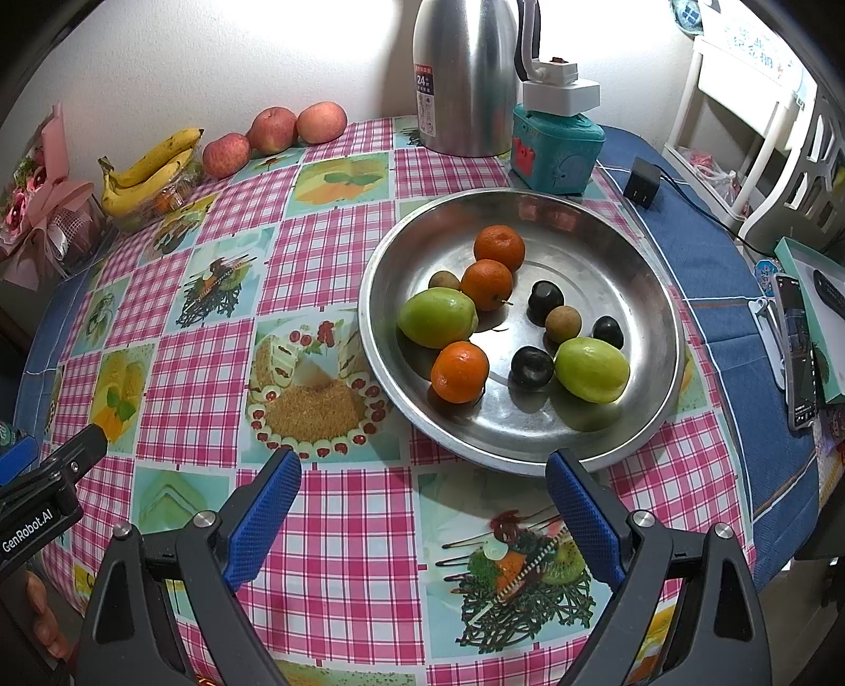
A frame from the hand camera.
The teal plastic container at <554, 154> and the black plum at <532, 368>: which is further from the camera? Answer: the teal plastic container
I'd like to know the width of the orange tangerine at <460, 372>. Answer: around 0.031 meters
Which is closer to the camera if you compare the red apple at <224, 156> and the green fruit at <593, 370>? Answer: the green fruit
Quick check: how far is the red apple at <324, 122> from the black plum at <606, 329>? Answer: around 0.434 meters
